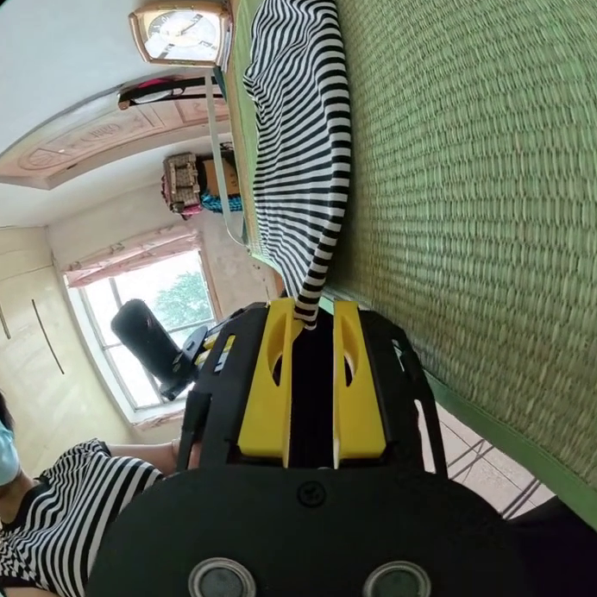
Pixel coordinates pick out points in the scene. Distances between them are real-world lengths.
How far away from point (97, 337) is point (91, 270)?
49.07 inches

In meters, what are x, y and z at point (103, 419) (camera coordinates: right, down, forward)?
(-3.370, 2.022, 2.991)

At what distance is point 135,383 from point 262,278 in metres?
3.110

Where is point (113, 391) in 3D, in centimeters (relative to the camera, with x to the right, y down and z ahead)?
(-334.4, 161.3, 336.6)

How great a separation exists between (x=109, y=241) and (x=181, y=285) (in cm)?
126.8

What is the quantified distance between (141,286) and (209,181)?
1.968 m

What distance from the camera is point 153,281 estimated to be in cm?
325.1

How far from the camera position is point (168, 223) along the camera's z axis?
2959 millimetres

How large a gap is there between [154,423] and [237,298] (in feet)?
9.649

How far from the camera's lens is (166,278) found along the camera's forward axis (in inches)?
129.22

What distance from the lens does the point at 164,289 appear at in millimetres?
3336

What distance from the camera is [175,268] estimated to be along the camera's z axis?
3.271 meters

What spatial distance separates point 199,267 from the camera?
336.4 centimetres

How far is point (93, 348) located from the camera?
10.229 feet

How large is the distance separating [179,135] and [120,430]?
4766 millimetres

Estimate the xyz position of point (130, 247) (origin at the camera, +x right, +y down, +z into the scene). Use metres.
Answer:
(-2.314, -0.727, 2.823)

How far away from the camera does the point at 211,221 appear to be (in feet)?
10.261

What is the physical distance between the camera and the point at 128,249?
2.814 meters
